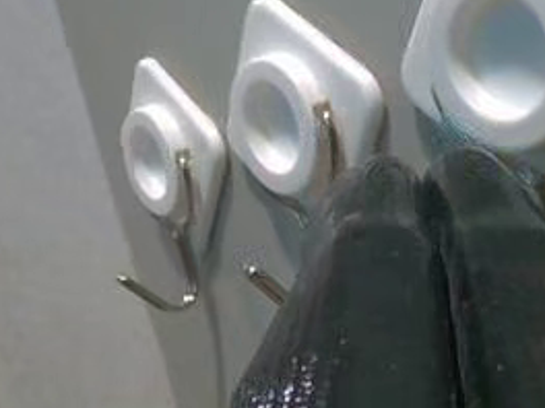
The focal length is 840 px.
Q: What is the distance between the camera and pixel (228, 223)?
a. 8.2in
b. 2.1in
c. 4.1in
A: a.
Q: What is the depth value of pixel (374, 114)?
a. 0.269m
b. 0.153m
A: b.
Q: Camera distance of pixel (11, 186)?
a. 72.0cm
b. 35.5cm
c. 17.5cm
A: b.
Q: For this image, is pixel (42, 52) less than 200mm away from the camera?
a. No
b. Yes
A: a.
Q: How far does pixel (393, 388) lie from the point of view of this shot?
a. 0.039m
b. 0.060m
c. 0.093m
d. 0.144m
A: b.
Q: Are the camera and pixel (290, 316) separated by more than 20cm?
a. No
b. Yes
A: a.
